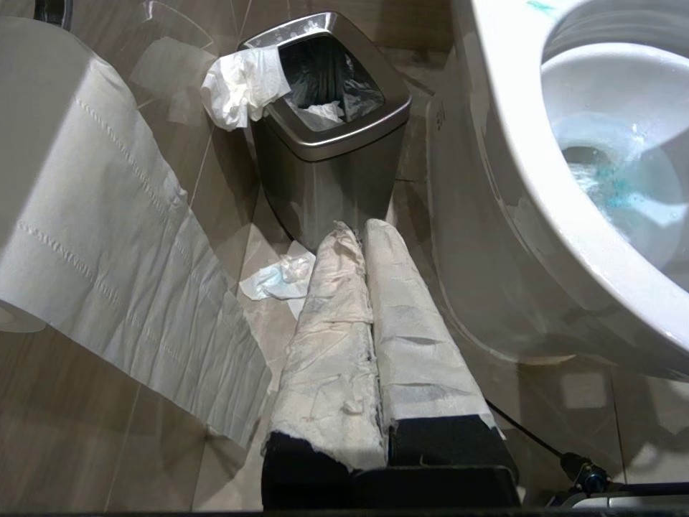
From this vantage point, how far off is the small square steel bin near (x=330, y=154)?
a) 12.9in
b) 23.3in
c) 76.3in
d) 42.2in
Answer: b) 23.3in
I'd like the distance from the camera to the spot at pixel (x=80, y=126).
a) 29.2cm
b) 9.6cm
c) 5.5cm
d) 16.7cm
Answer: d) 16.7cm
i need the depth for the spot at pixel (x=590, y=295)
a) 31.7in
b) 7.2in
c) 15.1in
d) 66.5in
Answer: c) 15.1in
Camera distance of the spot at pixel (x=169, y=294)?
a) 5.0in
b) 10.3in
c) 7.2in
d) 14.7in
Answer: b) 10.3in
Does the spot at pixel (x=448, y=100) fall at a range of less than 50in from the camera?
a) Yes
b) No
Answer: a) Yes
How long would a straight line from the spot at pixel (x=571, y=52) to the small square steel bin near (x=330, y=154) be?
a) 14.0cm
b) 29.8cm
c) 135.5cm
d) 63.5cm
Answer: b) 29.8cm
